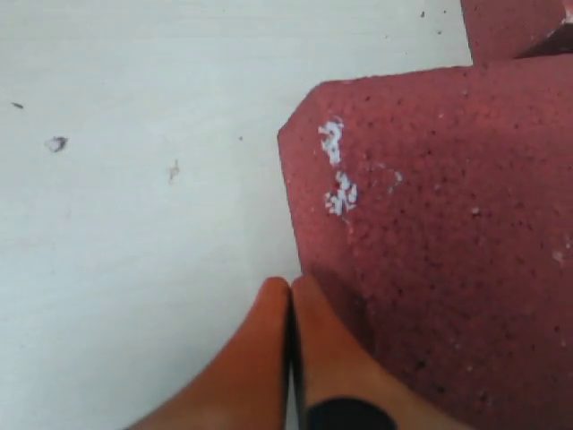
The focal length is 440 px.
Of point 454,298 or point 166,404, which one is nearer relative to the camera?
point 166,404

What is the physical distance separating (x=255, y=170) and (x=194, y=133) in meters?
0.026

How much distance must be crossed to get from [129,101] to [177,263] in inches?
2.41

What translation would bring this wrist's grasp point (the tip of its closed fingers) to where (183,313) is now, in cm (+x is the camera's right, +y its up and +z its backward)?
(-3.7, -0.9, -3.3)

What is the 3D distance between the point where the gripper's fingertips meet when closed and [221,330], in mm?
45

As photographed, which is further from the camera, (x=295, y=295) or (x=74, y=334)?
(x=74, y=334)

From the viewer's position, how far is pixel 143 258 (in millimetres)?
153

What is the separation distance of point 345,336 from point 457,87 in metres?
0.079

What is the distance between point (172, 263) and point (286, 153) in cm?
5.6

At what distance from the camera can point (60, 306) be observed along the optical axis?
0.474ft

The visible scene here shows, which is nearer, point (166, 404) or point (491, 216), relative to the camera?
point (166, 404)

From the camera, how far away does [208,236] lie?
0.522 ft

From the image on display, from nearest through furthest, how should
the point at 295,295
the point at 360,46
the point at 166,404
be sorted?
the point at 166,404, the point at 295,295, the point at 360,46

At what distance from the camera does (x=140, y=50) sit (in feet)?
0.541

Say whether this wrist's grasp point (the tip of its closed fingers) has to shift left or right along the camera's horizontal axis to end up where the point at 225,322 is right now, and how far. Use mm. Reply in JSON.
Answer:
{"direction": "left", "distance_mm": 23}

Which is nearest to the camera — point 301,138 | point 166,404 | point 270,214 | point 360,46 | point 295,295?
point 166,404

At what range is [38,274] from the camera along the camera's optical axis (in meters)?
0.145

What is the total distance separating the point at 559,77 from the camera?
13.4 centimetres

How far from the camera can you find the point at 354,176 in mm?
113

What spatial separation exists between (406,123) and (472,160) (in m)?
0.022

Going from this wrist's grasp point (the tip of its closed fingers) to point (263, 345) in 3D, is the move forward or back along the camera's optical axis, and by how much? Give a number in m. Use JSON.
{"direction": "back", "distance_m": 0.037}

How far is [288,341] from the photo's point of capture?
0.097 metres

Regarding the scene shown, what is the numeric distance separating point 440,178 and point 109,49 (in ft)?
0.407

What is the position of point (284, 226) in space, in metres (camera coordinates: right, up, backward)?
(0.000, -0.012, -0.166)

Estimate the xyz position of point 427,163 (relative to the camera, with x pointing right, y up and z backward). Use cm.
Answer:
(3.8, 0.8, -11.9)

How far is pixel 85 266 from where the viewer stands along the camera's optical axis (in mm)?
148

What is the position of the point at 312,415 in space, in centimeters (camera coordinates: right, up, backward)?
(0.4, -3.0, -6.1)
